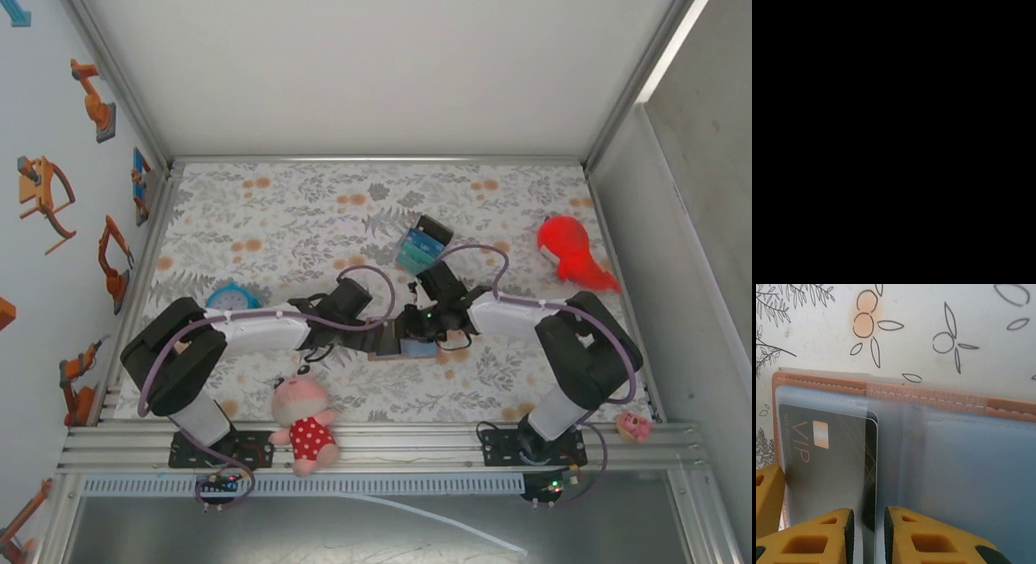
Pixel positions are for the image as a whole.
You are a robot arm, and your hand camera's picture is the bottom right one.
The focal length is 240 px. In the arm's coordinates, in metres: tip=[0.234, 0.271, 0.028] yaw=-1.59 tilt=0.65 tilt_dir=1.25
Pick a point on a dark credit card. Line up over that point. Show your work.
Dark credit card: at (825, 462)
Spot straight below the gripper: (883, 506)
Gap right in the image ≈ -0.029 m
Gap up in the image ≈ 0.014 m
Image right, in the arm's axes = (cos(yaw), sin(yaw)) = (cos(-1.59), sin(-1.59)) = (-0.019, -1.000)
Image up, in the arm's axes = (-sin(yaw), cos(yaw)) = (1.000, -0.019)
Move = gap right × image right + gap up × image up = -0.029 × (-0.019, -1.000) + 0.014 × (1.000, -0.019) = (0.015, 0.029) m
New position = tip + move = (0.234, 0.271) + (0.015, 0.029) = (0.249, 0.300) m
Length of the move = √(0.015² + 0.029²) = 0.033 m
Lined up before the move (within 0.02 m)? 0.033 ≥ 0.02, so no
